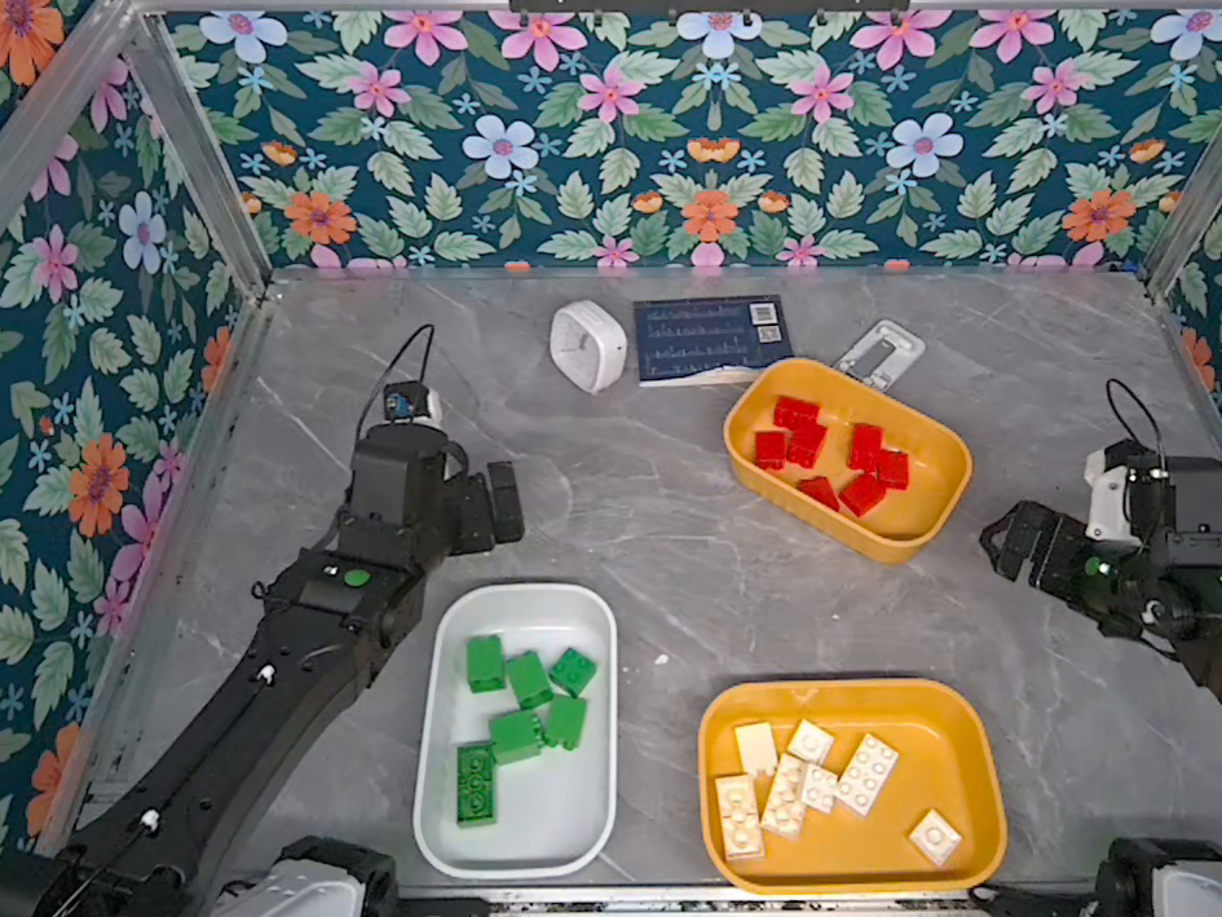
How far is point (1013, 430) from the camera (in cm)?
107.1
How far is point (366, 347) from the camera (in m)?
1.149
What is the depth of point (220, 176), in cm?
112.1
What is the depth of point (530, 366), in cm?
113.3
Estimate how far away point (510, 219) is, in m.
1.197
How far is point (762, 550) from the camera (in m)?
0.977
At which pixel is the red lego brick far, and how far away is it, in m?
(799, 419), 1.052 m
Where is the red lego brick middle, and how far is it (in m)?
(865, 441), 1.035 m
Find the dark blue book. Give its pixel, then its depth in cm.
(678, 342), 113.9 cm
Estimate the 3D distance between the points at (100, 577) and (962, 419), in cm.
92.8
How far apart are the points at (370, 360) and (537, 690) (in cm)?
47.1
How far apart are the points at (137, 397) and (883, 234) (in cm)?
89.3
